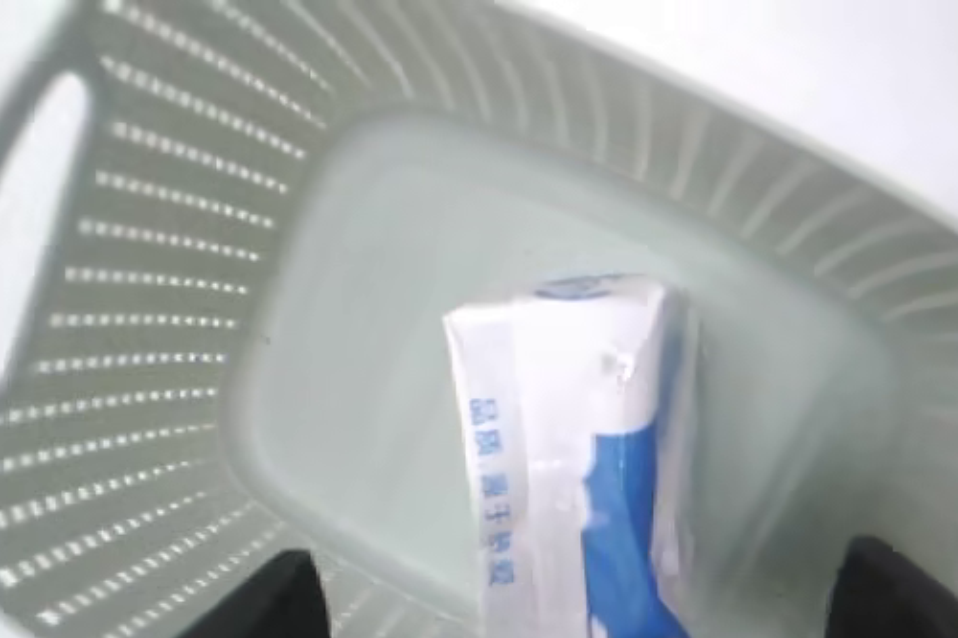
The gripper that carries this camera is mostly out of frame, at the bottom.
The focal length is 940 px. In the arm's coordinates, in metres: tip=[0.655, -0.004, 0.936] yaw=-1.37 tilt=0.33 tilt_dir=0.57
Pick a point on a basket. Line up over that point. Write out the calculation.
Basket: pixel (276, 182)
Spot straight below the gripper: (635, 451)
Error right in the image ≈ -0.097 m
Error up in the image ≈ 0.074 m
Image right, in the arm's axes = (cos(yaw), sin(yaw)) = (cos(-1.37), sin(-1.37)) = (0.199, -0.980)
Image up, in the arm's axes = (-sin(yaw), cos(yaw)) = (0.980, 0.199)
Move = error right · image right + error up · image up = -0.097 · (0.199, -0.980) + 0.074 · (0.980, 0.199) = (0.053, 0.110) m
New position = tip + move = (0.655, -0.004) + (0.053, 0.110) = (0.708, 0.106) m
Distance to move = √(0.053² + 0.110²) = 0.122 m
Lined up to begin with (within 0.02 m)? 0.122 ≥ 0.02, so no
